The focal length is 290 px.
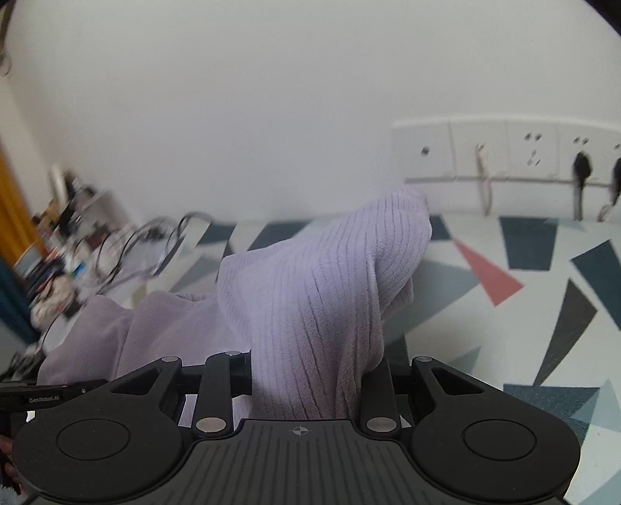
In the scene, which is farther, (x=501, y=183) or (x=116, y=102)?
(x=116, y=102)

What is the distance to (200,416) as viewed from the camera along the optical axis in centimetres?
6.1

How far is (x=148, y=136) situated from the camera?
561 millimetres

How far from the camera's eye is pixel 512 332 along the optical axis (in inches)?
9.48

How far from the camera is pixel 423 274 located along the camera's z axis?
0.34 m

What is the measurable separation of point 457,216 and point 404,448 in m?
0.44

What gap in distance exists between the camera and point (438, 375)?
0.264 ft

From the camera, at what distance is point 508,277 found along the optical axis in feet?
0.94

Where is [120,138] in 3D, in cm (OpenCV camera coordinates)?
(-45.1, -34.9, 59.7)

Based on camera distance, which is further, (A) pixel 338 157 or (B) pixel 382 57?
(A) pixel 338 157

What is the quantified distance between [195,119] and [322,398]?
21.96 inches

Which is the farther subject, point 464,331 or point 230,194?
point 230,194

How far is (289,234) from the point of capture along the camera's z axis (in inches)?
20.54

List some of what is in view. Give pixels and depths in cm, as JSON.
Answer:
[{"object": "geometric-patterned cover", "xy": [535, 310], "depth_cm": 24.4}]

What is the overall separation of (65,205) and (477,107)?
131.1 centimetres

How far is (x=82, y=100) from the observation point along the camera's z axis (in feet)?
1.76

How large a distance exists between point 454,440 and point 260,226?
56.5 centimetres

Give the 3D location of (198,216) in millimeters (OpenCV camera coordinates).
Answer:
(-242, -143, 692)
